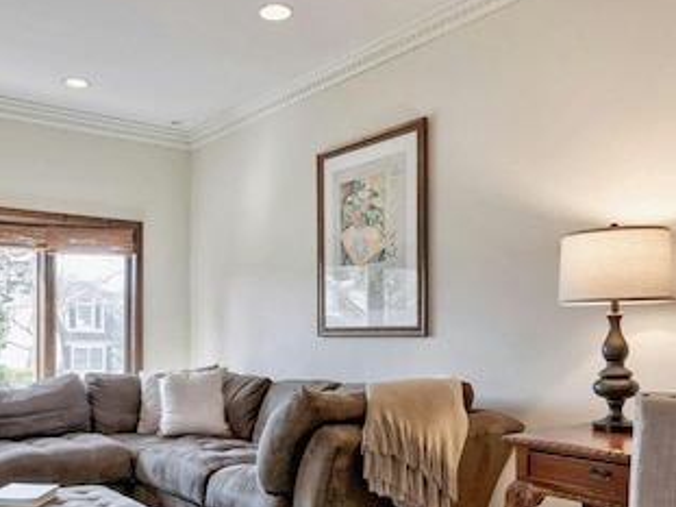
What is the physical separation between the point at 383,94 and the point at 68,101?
223 cm

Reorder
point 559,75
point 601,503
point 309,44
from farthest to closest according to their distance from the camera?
point 309,44
point 559,75
point 601,503

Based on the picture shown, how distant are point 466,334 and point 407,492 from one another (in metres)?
1.10

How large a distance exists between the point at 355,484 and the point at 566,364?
3.57 feet

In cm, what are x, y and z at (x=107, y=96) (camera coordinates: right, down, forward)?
(-156, -105, 477)

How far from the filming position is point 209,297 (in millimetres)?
5386

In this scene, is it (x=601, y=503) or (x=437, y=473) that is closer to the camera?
(x=601, y=503)

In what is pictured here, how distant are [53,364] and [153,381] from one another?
3.10 ft

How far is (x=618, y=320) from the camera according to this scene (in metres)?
2.77

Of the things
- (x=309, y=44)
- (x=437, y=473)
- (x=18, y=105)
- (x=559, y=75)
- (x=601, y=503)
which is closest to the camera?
(x=601, y=503)

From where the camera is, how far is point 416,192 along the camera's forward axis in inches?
151

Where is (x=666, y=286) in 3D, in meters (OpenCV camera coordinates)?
(1.10, 0.12, 2.63)

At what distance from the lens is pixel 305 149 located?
4595 mm

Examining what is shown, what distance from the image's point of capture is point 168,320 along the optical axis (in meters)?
5.47

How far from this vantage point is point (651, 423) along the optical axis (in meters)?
1.77

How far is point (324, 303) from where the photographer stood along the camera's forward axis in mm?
4320

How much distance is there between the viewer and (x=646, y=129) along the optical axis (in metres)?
3.00

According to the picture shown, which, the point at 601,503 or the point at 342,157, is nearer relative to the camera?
the point at 601,503

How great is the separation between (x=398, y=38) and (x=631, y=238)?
5.99 ft

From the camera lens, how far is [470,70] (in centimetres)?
365

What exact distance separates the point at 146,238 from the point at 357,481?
11.0 feet

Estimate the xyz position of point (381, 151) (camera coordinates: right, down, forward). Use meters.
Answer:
(0.22, -0.54, 4.04)

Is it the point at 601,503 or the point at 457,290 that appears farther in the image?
the point at 457,290
